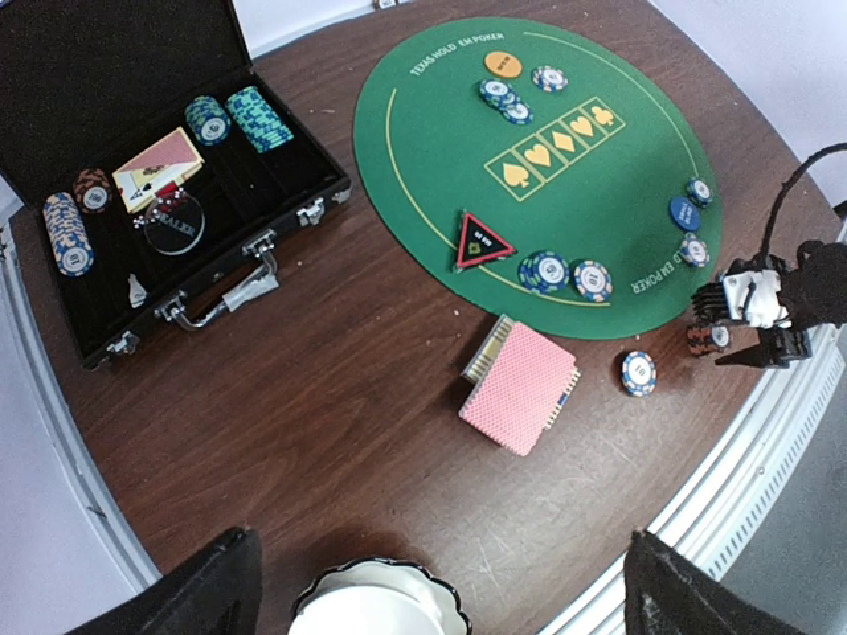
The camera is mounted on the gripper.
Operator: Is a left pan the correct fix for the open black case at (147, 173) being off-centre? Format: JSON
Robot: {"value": "yes"}
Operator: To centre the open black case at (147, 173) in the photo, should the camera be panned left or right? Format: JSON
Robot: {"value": "left"}
